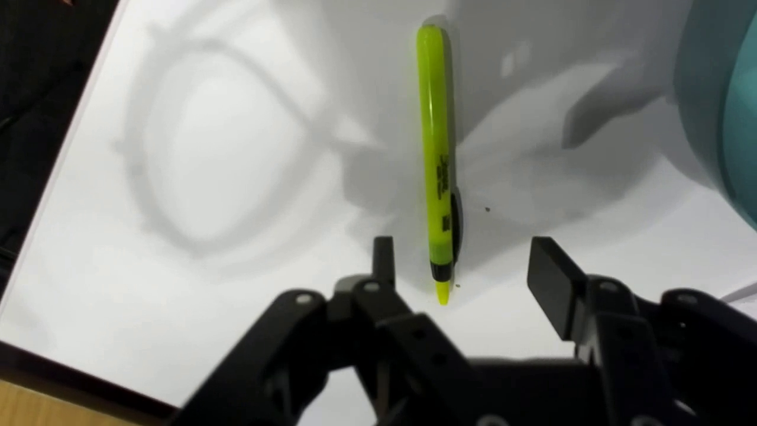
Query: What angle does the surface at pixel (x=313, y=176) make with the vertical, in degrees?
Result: 90
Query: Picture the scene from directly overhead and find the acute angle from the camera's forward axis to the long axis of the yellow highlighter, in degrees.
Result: 4
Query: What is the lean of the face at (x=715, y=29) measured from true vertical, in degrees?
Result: 18
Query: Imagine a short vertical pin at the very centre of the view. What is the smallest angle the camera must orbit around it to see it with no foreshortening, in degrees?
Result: 58
